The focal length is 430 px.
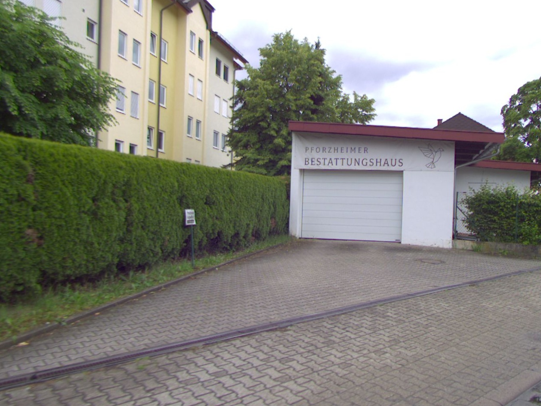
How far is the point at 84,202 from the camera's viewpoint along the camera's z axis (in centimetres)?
571

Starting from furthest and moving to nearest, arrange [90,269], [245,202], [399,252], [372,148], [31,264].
1. [372,148]
2. [399,252]
3. [245,202]
4. [90,269]
5. [31,264]

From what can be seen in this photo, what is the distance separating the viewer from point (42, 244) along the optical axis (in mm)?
5195

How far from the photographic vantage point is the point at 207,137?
3313 cm

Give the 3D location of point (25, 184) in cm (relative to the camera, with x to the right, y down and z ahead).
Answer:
(-272, -20, 495)

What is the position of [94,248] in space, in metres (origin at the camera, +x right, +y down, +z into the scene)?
(-2.42, 0.60, 6.06)

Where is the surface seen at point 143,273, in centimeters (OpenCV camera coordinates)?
(-209, 112, 718)

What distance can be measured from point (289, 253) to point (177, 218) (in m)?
3.95

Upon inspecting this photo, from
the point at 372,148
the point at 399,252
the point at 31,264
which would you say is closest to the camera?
the point at 31,264

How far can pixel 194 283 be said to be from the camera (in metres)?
7.21

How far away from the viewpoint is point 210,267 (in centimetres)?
859

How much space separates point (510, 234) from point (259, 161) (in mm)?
13805

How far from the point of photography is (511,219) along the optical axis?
13652 mm

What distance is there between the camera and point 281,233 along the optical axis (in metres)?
14.8

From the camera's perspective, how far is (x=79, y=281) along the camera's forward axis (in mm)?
6333

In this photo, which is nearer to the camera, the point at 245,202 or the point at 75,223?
the point at 75,223

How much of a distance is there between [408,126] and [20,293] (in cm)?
1204

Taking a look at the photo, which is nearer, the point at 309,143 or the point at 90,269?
the point at 90,269

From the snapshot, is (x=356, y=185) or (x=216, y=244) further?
(x=356, y=185)

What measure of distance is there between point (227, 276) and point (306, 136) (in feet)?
28.5

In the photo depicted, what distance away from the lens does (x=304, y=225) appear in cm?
1587

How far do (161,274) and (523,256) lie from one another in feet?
35.9

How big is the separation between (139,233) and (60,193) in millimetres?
1869
